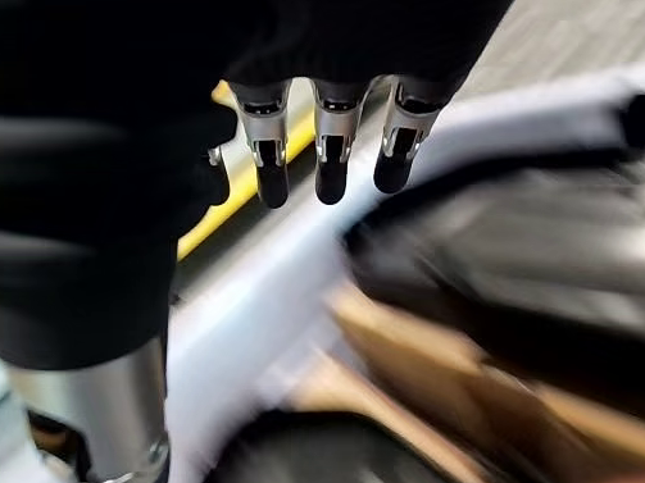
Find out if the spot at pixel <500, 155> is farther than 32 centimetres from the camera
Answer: no
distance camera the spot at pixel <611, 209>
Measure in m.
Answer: 0.127 metres
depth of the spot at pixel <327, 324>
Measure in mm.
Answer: 209 millimetres
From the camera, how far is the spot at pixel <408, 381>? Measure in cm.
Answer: 16.0 centimetres
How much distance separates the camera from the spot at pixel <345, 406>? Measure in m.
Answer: 0.166 metres
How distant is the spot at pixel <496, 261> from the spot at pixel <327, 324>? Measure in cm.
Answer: 9.8 centimetres
